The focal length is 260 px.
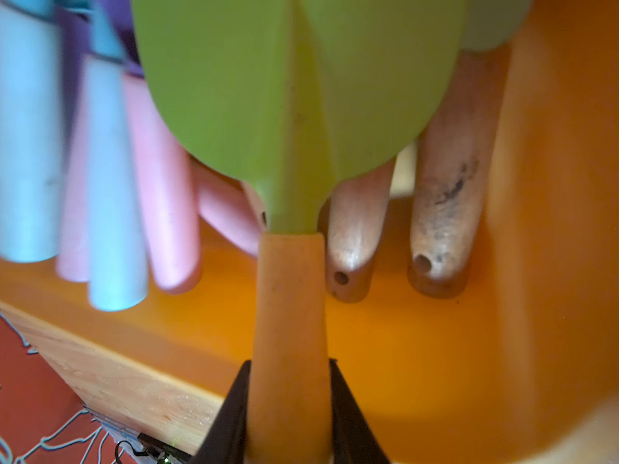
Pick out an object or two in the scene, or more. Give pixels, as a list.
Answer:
- green shovel [288,120]

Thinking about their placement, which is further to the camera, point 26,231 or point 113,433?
point 113,433

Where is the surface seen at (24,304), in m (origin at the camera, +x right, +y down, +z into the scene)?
(-0.186, 0.045, 0.156)

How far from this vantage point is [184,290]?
13.5cm

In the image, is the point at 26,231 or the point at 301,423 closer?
the point at 301,423

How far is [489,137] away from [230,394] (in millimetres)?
99

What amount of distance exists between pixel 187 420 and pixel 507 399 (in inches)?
17.39

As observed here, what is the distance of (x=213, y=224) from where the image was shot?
13.0 cm

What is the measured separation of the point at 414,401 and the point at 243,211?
3.92 inches

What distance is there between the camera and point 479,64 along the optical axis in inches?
2.84

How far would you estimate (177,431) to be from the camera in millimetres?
424

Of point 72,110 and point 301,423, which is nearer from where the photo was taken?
point 301,423

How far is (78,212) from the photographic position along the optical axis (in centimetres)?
11.6

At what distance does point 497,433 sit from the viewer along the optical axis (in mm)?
77

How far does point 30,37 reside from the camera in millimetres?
85

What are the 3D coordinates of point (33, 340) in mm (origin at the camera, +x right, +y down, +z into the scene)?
(-548, 201, 477)

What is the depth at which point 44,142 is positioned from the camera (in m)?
0.103

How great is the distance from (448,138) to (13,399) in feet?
2.782
